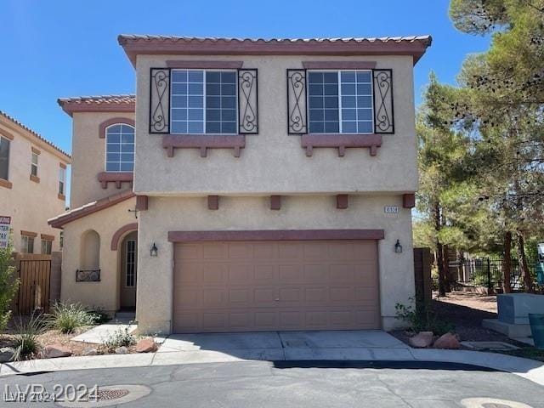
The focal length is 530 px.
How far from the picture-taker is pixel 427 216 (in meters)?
21.7

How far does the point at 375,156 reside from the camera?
40.9ft

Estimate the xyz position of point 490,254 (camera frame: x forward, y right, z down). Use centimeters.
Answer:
(2216, 920, 213)

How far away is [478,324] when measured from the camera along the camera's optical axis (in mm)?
13742

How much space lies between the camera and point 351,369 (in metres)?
8.98

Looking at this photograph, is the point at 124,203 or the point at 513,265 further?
the point at 513,265

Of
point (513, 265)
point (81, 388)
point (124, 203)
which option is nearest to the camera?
point (81, 388)

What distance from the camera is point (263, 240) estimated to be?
41.7 feet

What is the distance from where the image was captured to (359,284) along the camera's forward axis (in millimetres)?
12820

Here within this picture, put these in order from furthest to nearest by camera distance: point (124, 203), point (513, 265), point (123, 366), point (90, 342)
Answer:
1. point (513, 265)
2. point (124, 203)
3. point (90, 342)
4. point (123, 366)

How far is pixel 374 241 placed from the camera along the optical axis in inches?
508

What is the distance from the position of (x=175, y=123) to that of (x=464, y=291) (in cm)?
1762

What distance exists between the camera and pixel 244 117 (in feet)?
40.7

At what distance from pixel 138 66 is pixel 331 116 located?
476 centimetres

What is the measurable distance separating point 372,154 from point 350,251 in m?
2.42

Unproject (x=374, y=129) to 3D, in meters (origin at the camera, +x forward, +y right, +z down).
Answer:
(12.58, 2.45, -1.78)

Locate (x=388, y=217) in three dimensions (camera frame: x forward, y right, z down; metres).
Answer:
(12.85, 2.86, 0.32)

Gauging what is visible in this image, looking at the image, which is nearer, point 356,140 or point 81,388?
point 81,388

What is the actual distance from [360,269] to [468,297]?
1097 cm

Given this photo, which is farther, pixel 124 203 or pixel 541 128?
pixel 124 203

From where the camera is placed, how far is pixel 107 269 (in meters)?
15.6

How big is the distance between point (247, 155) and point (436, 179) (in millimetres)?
9431

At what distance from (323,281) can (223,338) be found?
9.08 feet
